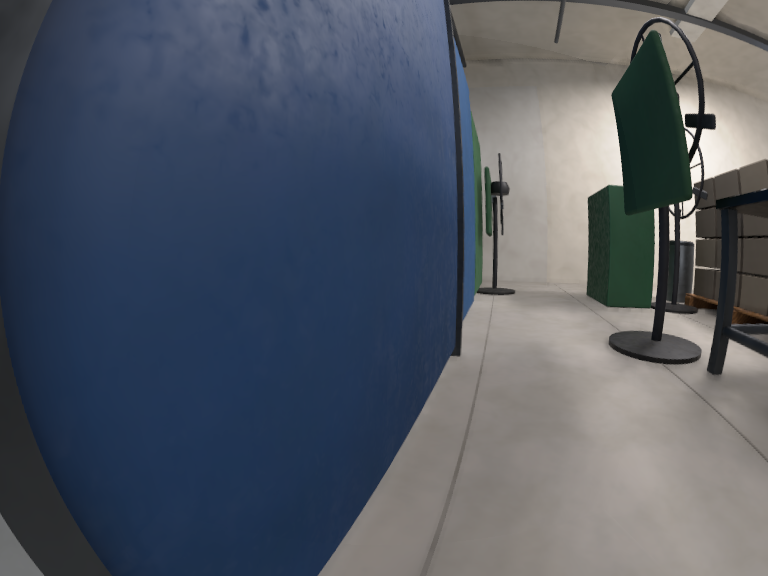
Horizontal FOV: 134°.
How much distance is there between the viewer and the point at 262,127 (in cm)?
27.5

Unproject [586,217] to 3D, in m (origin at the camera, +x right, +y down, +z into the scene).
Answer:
(3.475, -1.210, 4.795)

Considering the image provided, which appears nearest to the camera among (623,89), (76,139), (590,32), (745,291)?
(76,139)

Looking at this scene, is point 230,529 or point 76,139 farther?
point 230,529

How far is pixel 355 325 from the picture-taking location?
49.8cm

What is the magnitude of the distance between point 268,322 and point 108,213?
18.6 centimetres

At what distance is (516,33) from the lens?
13.037ft

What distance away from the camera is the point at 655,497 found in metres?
0.466

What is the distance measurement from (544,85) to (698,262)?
4138mm

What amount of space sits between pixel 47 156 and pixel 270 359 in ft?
0.864

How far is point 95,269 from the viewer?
5.57 inches

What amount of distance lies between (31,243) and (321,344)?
33.6cm

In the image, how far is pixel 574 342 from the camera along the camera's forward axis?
1.748 meters

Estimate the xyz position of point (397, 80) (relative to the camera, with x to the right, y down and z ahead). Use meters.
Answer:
(0.031, -0.473, 0.644)

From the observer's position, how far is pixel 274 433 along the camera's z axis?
31.1cm

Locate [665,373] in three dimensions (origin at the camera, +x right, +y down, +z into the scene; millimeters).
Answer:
(1345, 408, 1120)

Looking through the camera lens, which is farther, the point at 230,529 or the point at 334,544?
the point at 334,544

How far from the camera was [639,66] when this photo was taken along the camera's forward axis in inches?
45.65

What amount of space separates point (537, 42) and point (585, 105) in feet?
4.648

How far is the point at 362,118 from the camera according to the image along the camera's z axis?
485mm

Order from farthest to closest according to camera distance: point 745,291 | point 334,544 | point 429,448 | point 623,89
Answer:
point 745,291
point 623,89
point 429,448
point 334,544

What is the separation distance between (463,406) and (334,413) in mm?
774

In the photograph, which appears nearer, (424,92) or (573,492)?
(573,492)
